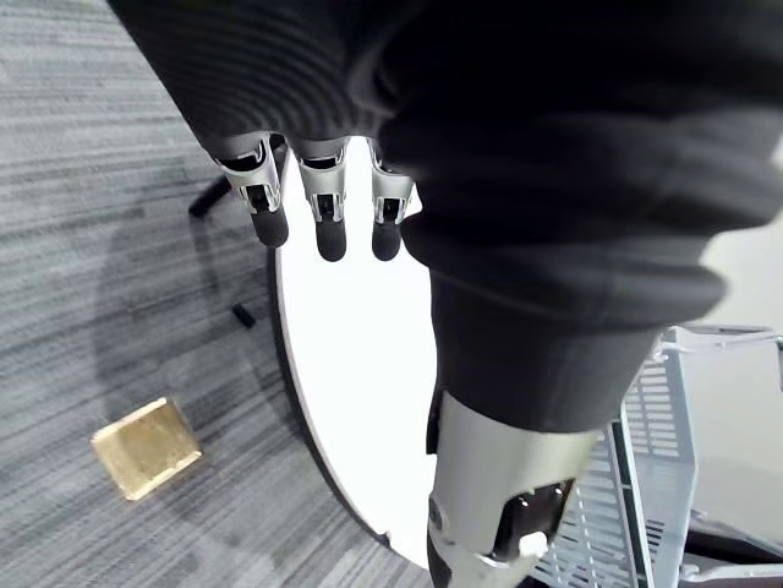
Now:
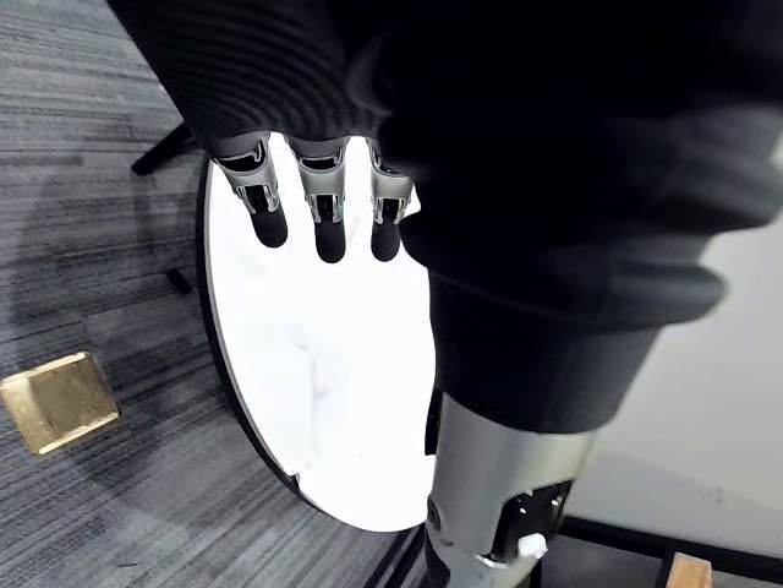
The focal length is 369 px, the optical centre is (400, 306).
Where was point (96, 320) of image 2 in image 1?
[172, 365]
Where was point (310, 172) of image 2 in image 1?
on the gripper
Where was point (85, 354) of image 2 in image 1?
[165, 399]
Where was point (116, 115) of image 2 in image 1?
[169, 160]
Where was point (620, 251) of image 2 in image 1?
on the gripper
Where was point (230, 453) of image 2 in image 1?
[305, 480]
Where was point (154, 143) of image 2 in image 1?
[207, 182]
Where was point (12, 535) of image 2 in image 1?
[117, 580]
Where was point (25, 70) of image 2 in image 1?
[79, 129]
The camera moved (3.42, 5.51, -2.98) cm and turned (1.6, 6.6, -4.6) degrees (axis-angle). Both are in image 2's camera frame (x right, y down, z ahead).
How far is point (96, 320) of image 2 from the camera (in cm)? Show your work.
Same point in image 1: (172, 365)
Lens distortion: small
Without the rotation = (172, 365) rotated by (-1.6, -6.6, 4.6) degrees = (102, 359)
Parallax in y = 359 - 320 = 39 px
Pixels from centre = 359 - 306 = 53 px
Depth = (focal length * move down - pixels from centre * move ahead) / parallax = (369 * 5.51 - 53 * (-2.98)) / 39 = (2033.19 - (-157.94)) / 39 = 2191.13 / 39 = 56.2 cm
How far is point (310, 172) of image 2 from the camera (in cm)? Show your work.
Same point in image 1: it moves with the camera, so can't triangulate
Depth ≈ 15.1 cm
